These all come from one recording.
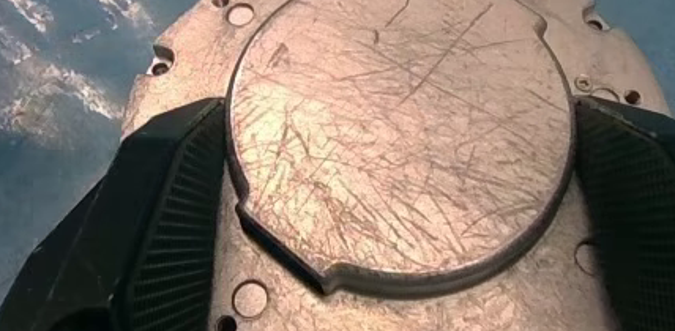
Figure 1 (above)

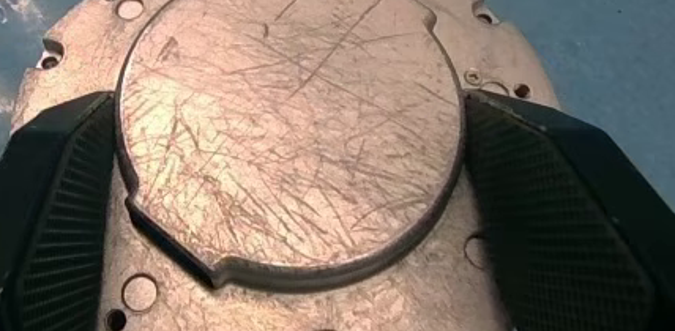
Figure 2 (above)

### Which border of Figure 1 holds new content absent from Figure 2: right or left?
left

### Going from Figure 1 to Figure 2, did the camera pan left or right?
right

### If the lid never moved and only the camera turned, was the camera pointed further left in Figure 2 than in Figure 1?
no

